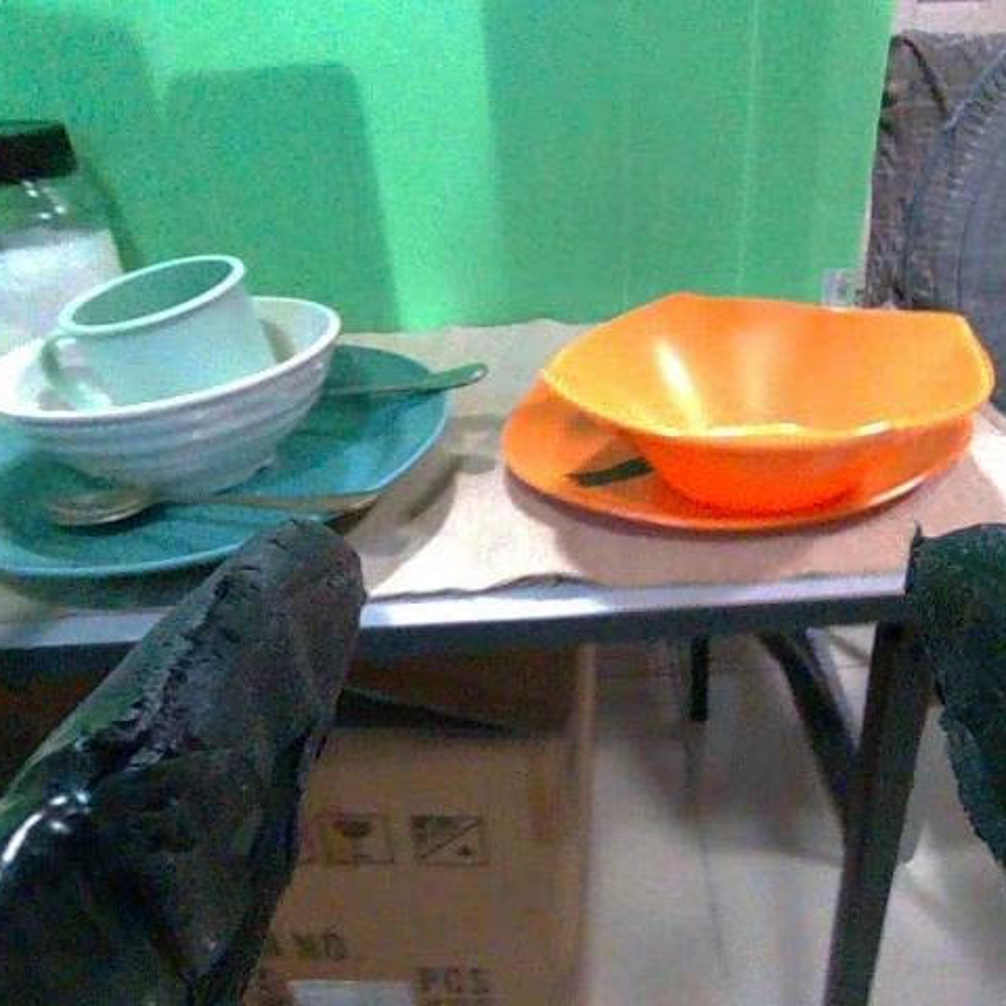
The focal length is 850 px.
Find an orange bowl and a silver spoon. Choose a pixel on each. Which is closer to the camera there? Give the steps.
Orange bowl: at (768, 407), depth ≈ 42.4 cm
Silver spoon: at (86, 508), depth ≈ 37.3 cm
Compare the depths: 37.3 < 42.4
Answer: silver spoon
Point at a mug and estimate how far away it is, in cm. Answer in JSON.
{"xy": [170, 330], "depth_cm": 35.7}
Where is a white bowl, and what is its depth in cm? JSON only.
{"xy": [198, 441], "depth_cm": 35.5}
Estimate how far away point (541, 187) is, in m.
0.561
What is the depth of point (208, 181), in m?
0.554
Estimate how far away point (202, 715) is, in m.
0.067
